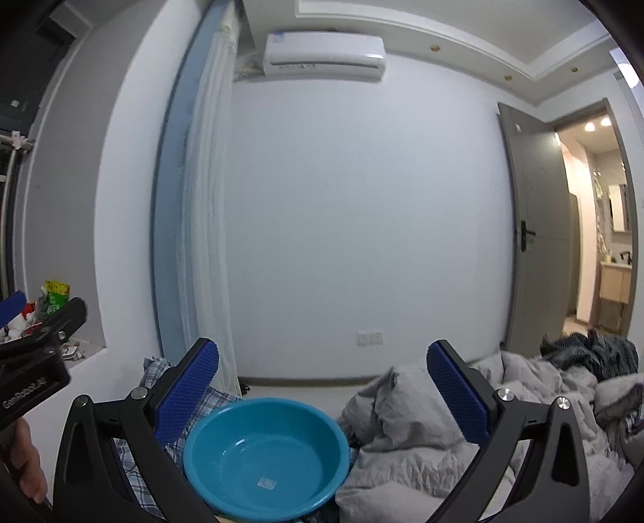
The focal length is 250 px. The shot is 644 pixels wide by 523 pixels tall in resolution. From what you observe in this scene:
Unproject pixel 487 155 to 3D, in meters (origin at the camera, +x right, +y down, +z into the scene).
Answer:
(1.240, -0.841, 1.394)

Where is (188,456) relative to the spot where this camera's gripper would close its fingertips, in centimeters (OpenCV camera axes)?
(-26.6, 34.0, 20.4)

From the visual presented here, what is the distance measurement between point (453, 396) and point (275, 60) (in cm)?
177.2

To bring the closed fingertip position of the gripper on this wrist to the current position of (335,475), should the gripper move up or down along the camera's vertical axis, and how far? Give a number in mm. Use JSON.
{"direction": "down", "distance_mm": 339}

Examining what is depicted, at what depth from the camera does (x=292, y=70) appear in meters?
1.236

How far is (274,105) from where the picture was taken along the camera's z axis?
4.341 feet

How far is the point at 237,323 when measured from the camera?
1.460m

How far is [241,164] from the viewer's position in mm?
1361

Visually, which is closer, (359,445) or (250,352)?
(359,445)

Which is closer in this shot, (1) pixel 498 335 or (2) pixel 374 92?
(2) pixel 374 92

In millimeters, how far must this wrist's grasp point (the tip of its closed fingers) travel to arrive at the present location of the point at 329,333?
1405

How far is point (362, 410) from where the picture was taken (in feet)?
1.625

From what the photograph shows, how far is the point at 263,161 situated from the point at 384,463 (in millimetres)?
1505

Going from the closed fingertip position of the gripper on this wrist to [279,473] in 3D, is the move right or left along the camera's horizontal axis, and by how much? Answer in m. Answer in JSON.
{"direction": "left", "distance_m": 0.092}

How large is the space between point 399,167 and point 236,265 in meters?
1.166

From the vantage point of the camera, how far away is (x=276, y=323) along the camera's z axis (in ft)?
4.815

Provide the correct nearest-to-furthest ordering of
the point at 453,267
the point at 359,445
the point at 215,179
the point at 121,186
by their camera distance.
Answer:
1. the point at 359,445
2. the point at 121,186
3. the point at 215,179
4. the point at 453,267

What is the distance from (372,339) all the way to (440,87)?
75.20 inches

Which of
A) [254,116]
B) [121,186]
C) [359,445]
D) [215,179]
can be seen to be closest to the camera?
[359,445]

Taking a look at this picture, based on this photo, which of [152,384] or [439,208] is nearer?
[152,384]

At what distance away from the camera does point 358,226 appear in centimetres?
142.3

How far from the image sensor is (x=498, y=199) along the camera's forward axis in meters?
1.429

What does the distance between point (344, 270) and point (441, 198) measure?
0.791m

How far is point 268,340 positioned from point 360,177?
1146mm

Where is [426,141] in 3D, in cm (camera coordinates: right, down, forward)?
(69.8, -84.8, 137.7)

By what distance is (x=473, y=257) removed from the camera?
146.6 centimetres

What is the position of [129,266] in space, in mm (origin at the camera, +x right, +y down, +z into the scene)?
(-680, -7, 688)
